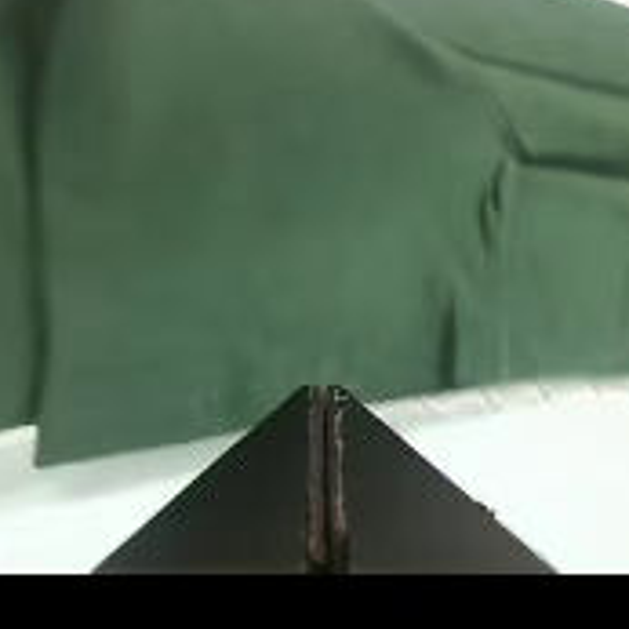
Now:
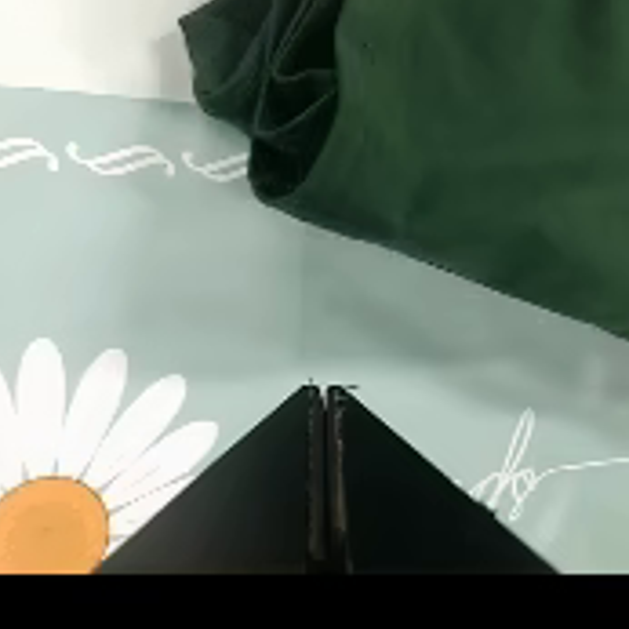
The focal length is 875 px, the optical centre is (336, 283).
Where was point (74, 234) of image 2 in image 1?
[75, 503]
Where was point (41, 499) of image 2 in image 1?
out of view
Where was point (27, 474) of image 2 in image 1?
out of view
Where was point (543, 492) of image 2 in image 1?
out of view
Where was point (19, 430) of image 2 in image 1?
out of view
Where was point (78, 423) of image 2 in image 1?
out of view
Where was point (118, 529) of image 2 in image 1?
out of view
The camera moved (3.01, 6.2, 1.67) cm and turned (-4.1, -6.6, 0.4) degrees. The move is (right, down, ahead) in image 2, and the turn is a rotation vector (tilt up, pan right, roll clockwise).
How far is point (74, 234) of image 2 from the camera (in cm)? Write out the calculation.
In image 1: (75, 503)
Lens distortion: small
With the camera's turn undone = (75, 503) rotated by (4.1, 6.6, -0.4) degrees = (186, 434)
Parallax in y = 434 - 234 = 200 px
Pixels from centre = 434 - 283 = 151 px
Depth = (focal length * move down - pixels from centre * move ahead) / parallax = (875 * 6.2 - 151 * 1.67) / 200 = (5425 - 252.17) / 200 = 5172.83 / 200 = 25.9 cm
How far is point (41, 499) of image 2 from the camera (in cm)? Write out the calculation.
In image 1: out of view, so can't triangulate
Estimated depth ≈ 25.8 cm
